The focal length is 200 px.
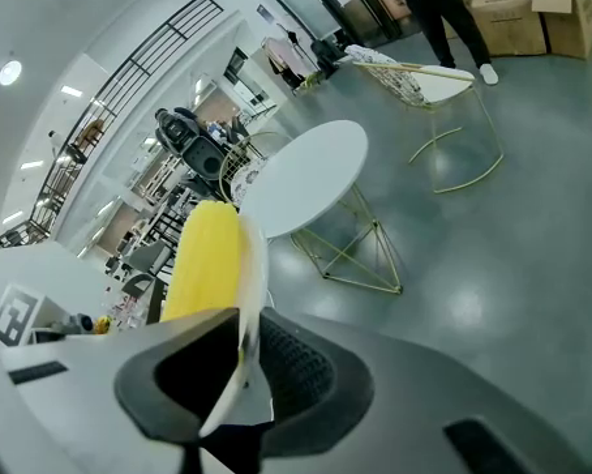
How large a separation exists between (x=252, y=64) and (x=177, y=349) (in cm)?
605.9

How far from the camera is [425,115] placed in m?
1.277

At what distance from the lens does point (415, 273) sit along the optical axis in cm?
84.4

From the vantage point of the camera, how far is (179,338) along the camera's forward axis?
65mm

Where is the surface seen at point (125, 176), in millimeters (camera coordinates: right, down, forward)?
(-4089, -1417, 3538)

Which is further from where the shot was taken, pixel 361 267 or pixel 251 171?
pixel 251 171

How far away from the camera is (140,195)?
3756 millimetres

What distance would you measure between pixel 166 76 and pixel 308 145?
16.461 ft

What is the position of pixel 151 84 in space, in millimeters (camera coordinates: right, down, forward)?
(-3117, -3467, 2912)

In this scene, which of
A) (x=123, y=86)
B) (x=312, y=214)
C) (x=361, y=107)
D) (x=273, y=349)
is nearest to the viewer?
(x=273, y=349)

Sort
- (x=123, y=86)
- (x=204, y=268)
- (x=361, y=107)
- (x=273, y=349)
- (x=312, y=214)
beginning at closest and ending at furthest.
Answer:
(x=273, y=349) → (x=204, y=268) → (x=312, y=214) → (x=361, y=107) → (x=123, y=86)

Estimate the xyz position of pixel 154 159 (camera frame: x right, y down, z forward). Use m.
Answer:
(-3.379, -1.853, 3.763)

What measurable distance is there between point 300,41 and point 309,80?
0.849 metres

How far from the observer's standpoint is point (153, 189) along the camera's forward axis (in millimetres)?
3794

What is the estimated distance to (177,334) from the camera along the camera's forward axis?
6.7cm

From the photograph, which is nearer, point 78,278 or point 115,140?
point 78,278

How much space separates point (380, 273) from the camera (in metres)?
0.946

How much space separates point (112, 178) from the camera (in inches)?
132.35

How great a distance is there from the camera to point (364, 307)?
904 mm

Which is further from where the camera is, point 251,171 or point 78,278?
point 78,278

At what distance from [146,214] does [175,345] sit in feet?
10.940

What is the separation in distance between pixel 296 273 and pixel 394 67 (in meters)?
1.139

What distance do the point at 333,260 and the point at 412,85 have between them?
89.6cm
